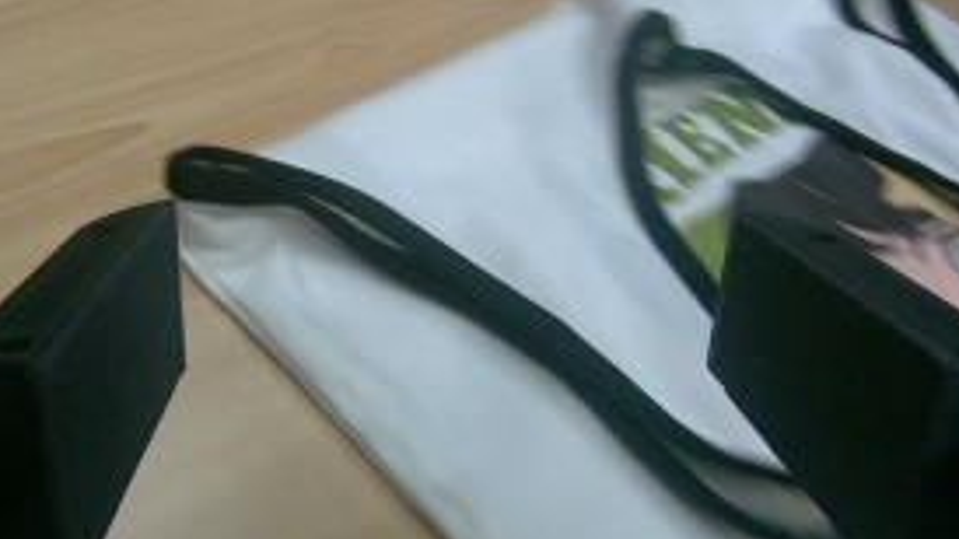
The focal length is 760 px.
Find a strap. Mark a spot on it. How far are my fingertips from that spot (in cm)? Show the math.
Where the fingertips would meet: pixel (439, 240), depth ≈ 11.4 cm
Strap: pixel (218, 176), depth ≈ 19.5 cm
Forward = object depth - fingertip depth = 19.5 - 11.4 = 8.1 cm
Right of the fingertips ≈ -5.0 cm
Down from the fingertips ≈ -1.1 cm
Total distance = √(forward² + right² + down²) = √(8.1² + (-5.0)² + (-1.1)²) = 9.6 cm
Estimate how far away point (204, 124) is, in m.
0.23
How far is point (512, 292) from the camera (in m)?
0.18
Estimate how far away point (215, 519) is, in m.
0.15
